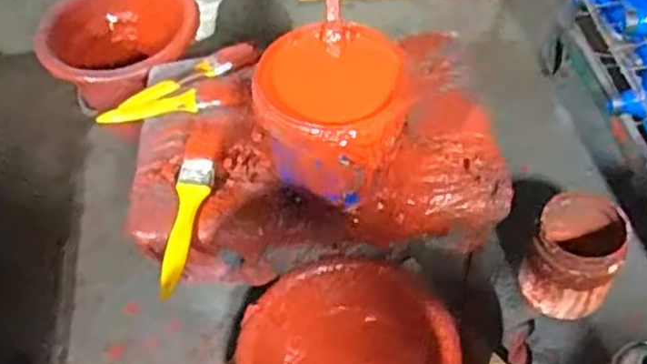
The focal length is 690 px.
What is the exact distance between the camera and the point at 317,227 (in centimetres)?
70.5

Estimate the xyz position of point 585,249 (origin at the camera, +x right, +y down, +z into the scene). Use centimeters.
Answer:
(29.1, 7.5, 76.2)

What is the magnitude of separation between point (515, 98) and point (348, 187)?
464mm

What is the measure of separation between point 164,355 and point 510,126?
1.827ft

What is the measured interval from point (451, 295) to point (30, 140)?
2.032 ft

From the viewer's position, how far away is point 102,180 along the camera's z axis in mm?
969

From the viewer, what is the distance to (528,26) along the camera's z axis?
1098mm

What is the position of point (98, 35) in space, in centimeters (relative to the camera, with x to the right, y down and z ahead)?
(-33.0, -21.4, 100.9)

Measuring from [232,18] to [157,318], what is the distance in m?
0.568

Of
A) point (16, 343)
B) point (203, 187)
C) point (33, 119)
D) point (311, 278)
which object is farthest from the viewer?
point (33, 119)

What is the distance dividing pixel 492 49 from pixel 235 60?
1.476ft

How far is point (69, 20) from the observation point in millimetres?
1002

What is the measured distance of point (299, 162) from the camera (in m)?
0.629

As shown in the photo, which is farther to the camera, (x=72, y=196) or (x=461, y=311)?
(x=72, y=196)

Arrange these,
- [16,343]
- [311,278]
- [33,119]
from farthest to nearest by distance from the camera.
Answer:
[33,119]
[16,343]
[311,278]

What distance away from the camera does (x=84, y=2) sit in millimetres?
985

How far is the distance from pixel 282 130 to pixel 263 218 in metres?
0.115

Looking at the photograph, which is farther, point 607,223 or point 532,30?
point 532,30

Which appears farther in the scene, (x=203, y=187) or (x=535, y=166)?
(x=535, y=166)

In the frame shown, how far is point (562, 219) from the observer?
0.774m

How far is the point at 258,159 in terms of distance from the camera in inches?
28.57

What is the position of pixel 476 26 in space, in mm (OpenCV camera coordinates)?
(246, -249, 1103)

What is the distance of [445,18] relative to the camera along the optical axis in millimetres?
1116
